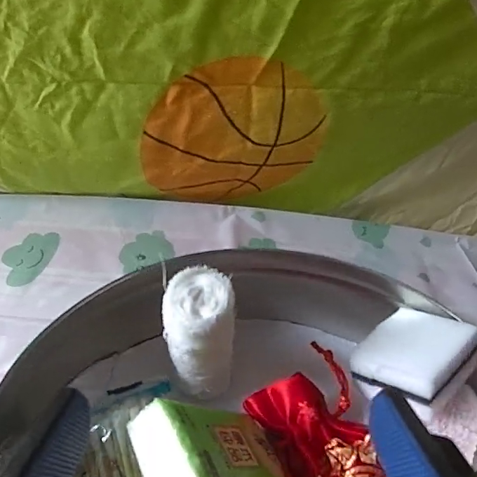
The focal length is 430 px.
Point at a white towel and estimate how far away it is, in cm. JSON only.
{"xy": [198, 299], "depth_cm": 18.7}
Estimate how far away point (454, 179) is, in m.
0.384
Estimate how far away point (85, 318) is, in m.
0.205
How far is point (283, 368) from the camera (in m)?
0.261
